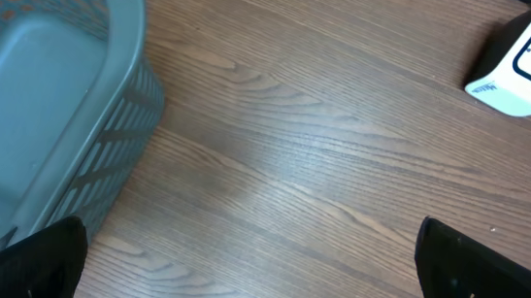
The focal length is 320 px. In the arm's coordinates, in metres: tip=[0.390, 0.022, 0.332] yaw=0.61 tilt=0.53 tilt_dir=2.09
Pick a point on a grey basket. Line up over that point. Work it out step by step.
Grey basket: at (49, 92)
Going straight down, the gripper lands at: (236, 168)
Gap right in the image ≈ -0.259 m
Gap up in the image ≈ 0.102 m
Image right, in the arm's axes = (cos(yaw), sin(yaw)) = (cos(0.61), sin(0.61)) = (0.820, 0.573)
Image up, in the arm's axes = (-sin(yaw), cos(yaw)) = (-0.573, 0.820)
Move = gap right · image right + gap up · image up = -0.259 · (0.820, 0.573) + 0.102 · (-0.573, 0.820) = (-0.271, -0.065) m
Goal = tip + move = (0.390, 0.022) + (-0.271, -0.065) = (0.119, -0.043) m
Distance to move = √((-0.271)² + (-0.065)²) = 0.279 m
Lined up before moving (within 0.02 m)? 0.279 ≥ 0.02, so no
